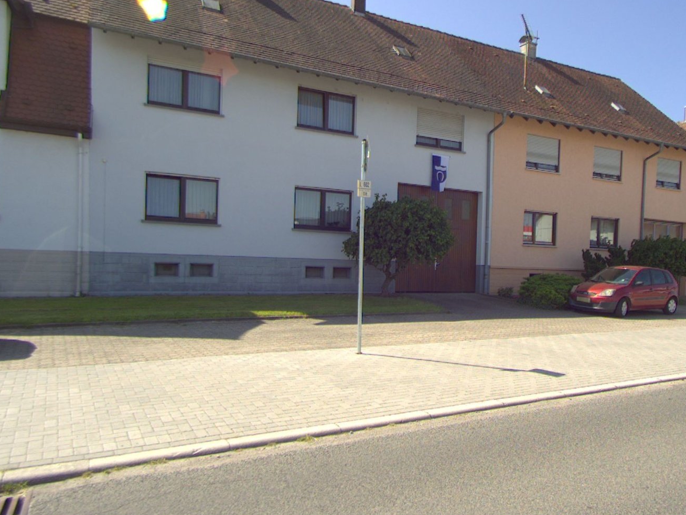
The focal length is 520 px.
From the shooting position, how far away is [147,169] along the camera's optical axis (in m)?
14.8

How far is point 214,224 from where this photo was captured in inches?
604

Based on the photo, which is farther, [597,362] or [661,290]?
[661,290]

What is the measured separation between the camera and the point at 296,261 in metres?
16.3

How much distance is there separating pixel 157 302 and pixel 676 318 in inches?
533

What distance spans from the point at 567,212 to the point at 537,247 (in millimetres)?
2089

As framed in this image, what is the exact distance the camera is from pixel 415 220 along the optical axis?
14436 millimetres

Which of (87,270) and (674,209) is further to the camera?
(674,209)

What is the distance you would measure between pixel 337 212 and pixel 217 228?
4024 mm

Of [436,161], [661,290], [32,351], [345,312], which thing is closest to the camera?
[32,351]

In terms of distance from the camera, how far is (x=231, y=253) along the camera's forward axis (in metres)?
15.5

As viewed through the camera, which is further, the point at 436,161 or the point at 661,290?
the point at 436,161

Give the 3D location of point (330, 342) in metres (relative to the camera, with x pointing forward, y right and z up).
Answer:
(8.49, -0.20, -1.34)

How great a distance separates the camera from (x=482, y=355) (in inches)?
314

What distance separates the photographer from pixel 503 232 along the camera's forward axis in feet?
63.4

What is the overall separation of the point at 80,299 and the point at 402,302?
7902mm

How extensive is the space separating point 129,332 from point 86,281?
6023 millimetres

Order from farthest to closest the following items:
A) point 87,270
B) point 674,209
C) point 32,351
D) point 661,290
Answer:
1. point 674,209
2. point 661,290
3. point 87,270
4. point 32,351

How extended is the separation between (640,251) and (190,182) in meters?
17.2

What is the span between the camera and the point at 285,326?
996 cm

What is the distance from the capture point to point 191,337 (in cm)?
872

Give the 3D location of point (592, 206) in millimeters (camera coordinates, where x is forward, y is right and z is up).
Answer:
(21128, 10596, 2105)

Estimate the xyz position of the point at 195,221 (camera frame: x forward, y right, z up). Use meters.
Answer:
(15.14, -4.16, 0.97)
